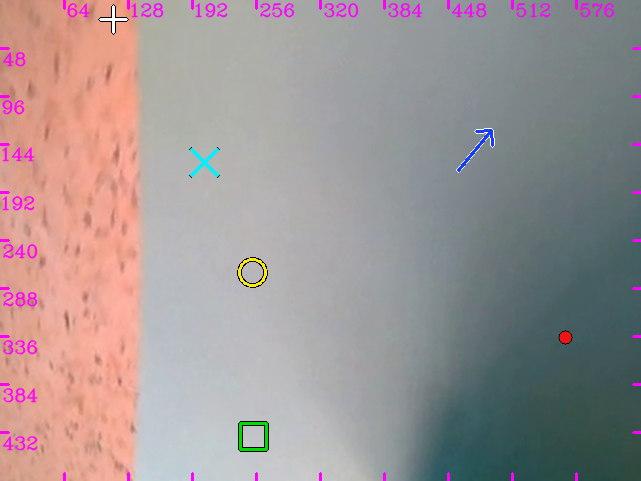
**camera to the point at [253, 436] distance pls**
13.0 centimetres

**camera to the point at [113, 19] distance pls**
11.9 centimetres

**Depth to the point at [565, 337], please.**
7.6 centimetres

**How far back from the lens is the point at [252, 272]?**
11.5 centimetres

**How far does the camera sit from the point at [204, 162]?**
11.4 centimetres

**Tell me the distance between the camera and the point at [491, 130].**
7.5 centimetres

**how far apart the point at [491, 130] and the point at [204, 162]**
5.2 centimetres

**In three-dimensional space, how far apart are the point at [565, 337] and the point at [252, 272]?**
5.3 centimetres

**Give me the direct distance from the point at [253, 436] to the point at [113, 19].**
7.2 centimetres

